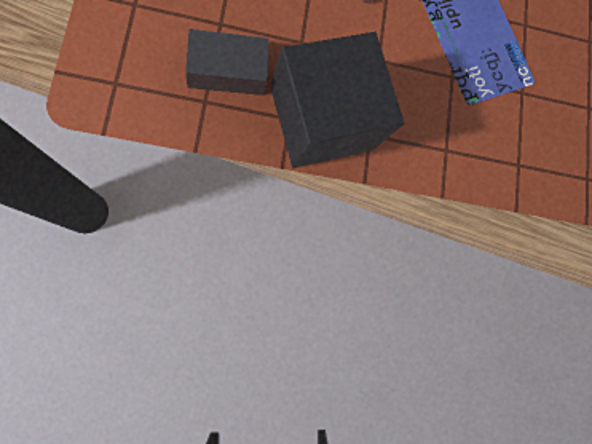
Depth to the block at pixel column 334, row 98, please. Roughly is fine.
about 9 in

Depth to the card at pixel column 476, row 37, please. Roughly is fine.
about 12 in

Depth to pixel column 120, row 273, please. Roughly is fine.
about 40 in

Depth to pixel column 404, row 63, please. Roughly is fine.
about 12 in

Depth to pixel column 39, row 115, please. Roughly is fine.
about 41 in

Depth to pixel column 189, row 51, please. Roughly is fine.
about 10 in

